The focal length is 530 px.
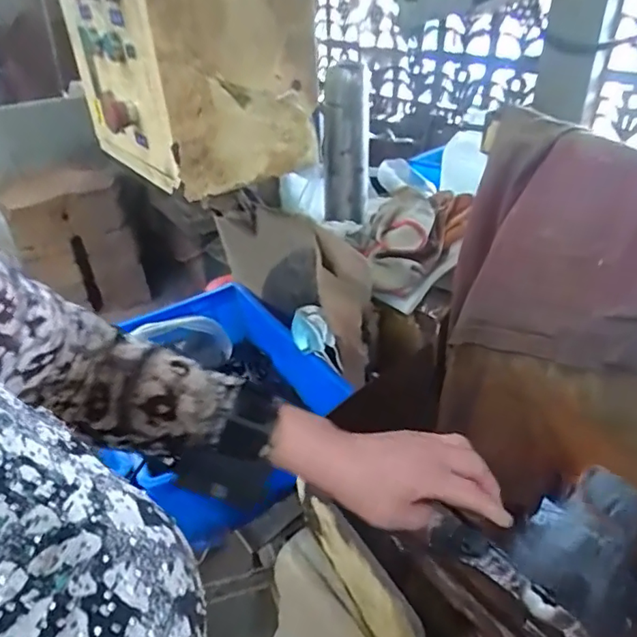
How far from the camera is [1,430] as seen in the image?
0.649ft

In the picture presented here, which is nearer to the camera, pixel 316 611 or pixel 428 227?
pixel 316 611

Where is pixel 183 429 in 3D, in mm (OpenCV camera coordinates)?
(-101, 83, 400)

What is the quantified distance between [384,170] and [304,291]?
382 mm

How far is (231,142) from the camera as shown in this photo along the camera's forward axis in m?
0.60

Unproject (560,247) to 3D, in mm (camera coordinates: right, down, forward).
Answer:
(241, -70, 530)

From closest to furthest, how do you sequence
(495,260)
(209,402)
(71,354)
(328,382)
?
(71,354) < (209,402) < (495,260) < (328,382)

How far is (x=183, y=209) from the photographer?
2.27 meters

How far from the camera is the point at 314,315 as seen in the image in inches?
31.99

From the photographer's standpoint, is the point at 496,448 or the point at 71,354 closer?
the point at 71,354

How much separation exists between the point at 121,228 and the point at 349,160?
5.232 ft

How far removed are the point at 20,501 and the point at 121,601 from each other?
0.162 feet

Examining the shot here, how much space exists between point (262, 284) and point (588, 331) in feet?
1.78

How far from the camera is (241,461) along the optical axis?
0.40 metres

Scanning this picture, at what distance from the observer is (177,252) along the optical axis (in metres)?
2.40

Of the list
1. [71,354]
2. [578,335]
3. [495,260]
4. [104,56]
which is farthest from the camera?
[104,56]

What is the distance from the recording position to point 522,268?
539mm

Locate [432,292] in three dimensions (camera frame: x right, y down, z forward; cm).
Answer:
(14.6, -3.4, 68.2)

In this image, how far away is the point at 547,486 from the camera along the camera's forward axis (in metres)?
0.59

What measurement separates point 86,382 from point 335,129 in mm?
540

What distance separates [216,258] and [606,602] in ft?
6.30

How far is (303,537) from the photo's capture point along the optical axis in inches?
22.07

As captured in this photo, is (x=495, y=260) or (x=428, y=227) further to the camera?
(x=428, y=227)
